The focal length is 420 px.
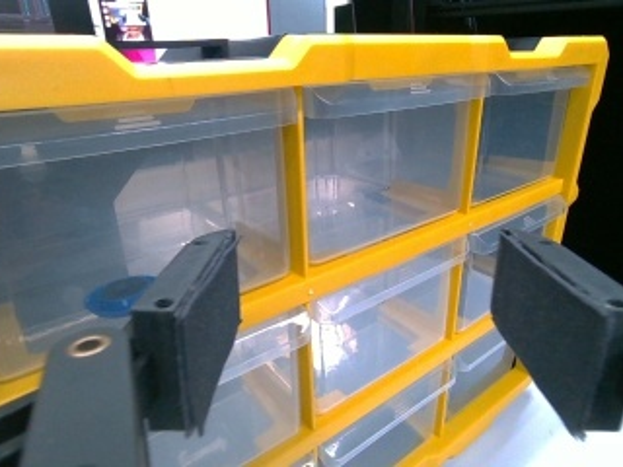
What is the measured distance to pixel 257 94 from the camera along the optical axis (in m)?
0.145

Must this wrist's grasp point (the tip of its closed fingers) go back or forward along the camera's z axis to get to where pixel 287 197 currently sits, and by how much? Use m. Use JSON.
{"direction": "forward", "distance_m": 0.064}

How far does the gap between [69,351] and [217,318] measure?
0.089ft

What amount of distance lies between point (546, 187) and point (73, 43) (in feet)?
1.016

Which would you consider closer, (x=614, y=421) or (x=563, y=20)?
(x=614, y=421)

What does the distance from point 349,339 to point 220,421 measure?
0.258 ft

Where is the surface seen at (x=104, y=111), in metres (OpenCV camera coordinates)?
(-0.058, -0.034, 0.119)

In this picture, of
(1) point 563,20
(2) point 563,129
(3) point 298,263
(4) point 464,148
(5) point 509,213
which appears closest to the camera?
(3) point 298,263

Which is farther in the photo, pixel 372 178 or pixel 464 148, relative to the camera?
pixel 464 148

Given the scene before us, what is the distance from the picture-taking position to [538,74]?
0.245m

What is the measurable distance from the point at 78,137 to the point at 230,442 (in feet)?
0.508

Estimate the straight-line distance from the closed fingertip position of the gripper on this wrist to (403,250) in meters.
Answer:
0.120

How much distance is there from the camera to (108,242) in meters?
0.139

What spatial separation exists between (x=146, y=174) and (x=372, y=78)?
0.095m

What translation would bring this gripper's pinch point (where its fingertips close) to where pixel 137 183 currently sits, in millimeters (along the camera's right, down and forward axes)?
(-69, -24, 25)

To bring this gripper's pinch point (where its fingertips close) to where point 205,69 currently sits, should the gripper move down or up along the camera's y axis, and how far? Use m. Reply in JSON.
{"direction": "up", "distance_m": 0.058}

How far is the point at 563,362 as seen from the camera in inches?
3.10

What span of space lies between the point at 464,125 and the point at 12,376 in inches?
9.05

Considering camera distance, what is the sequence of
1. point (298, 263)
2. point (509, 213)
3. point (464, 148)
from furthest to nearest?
point (509, 213)
point (464, 148)
point (298, 263)

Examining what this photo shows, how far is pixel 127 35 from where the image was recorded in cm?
145.5

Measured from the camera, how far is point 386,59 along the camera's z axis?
172 mm

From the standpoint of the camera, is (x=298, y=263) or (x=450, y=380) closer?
(x=298, y=263)

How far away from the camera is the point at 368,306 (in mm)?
214

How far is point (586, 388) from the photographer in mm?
73

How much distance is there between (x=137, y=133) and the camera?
12.6cm

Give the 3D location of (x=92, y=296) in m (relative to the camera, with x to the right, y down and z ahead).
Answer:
(-0.071, 0.021, 0.139)

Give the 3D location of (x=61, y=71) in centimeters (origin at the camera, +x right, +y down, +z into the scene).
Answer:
(-6.3, -4.1, 10.7)
